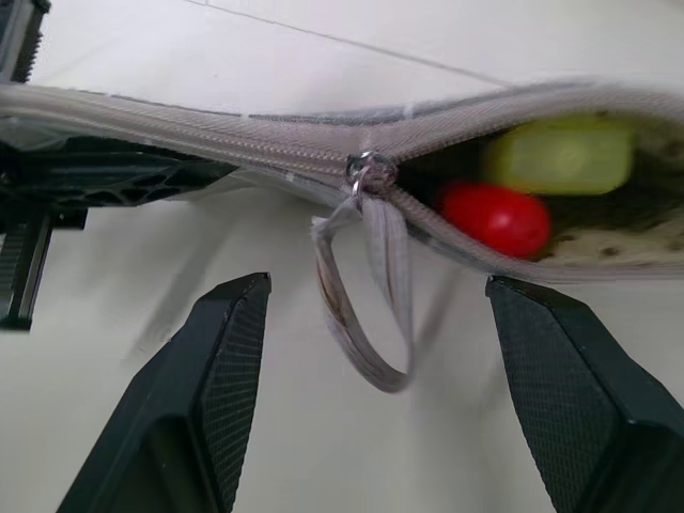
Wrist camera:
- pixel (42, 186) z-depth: 13.2 centimeters.
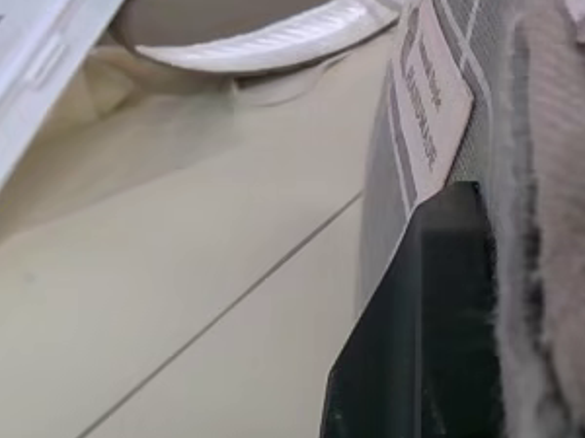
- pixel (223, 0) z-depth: 37.7 centimeters.
